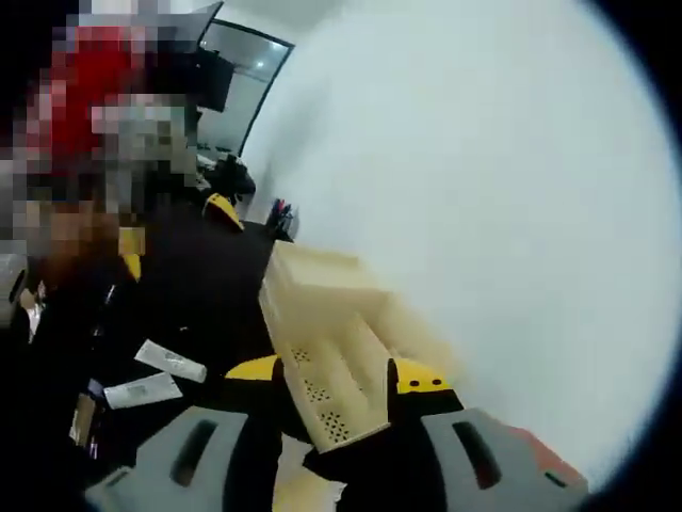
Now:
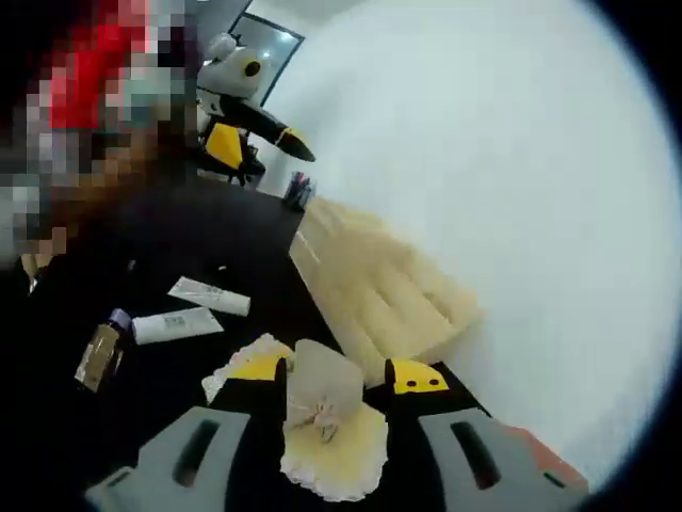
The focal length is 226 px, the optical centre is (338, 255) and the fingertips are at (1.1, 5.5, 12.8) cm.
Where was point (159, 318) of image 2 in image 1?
[124, 388]
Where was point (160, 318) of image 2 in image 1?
[125, 388]
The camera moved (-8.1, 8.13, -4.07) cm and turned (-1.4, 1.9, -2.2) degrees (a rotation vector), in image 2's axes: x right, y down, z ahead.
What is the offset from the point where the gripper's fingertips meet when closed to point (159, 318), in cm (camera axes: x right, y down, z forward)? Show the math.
Match in image 1: (124, 388)
Lens distortion: too large to triangulate
Depth by eye ≈ 17.4 cm
Right of the camera ≈ -18.7 cm
Down from the camera ≈ 6.5 cm
Offset = (right, down, depth) - fingertips = (-18.7, 6.5, 17.4) - (1.1, 5.5, 12.8) = (-19.8, 1.0, 4.6) cm
Is that point where the fingertips would close? no
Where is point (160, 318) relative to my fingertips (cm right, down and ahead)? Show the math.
Match in image 1: (125, 388)
Lens distortion: too large to triangulate
Depth by eye ≈ 17.6 cm
Right of the camera ≈ -18.8 cm
Down from the camera ≈ 6.6 cm
Offset = (right, down, depth) - fingertips = (-18.8, 6.6, 17.6) - (1.1, 5.5, 12.8) = (-19.9, 1.1, 4.8) cm
Is that point where the fingertips would close? no
